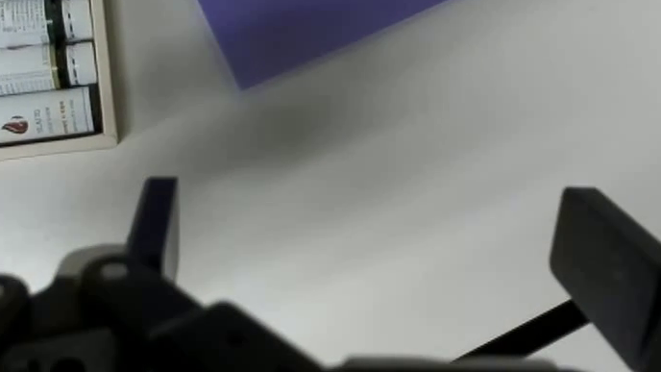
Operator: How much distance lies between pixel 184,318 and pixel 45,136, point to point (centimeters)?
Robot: About 27.4 cm.
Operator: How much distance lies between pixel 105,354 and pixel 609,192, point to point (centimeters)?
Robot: About 39.5 cm.
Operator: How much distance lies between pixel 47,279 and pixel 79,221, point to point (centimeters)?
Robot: About 3.4 cm.
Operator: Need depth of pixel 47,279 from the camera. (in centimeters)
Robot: About 35.9 cm.
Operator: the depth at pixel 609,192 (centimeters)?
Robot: About 45.2 cm.
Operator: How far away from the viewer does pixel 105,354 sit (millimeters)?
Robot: About 113 mm.
